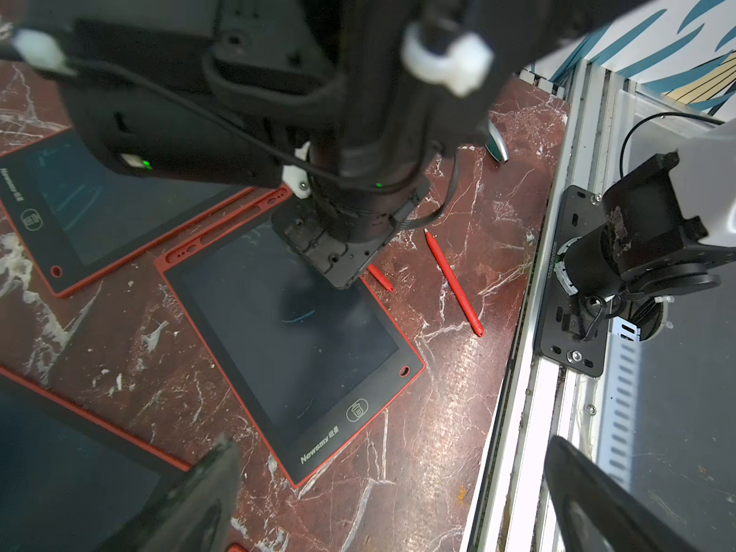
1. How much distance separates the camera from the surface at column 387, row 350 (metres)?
Approximately 0.290 metres.
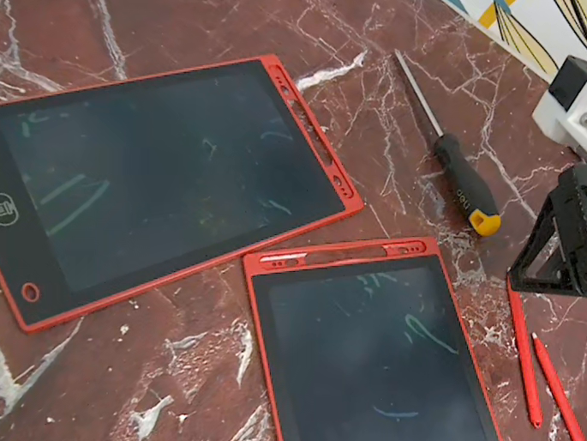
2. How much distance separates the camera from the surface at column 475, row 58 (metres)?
Approximately 0.550 metres.
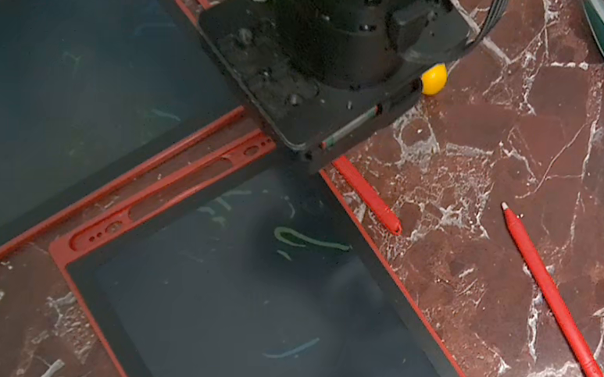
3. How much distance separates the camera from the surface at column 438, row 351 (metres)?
Approximately 0.278 metres.
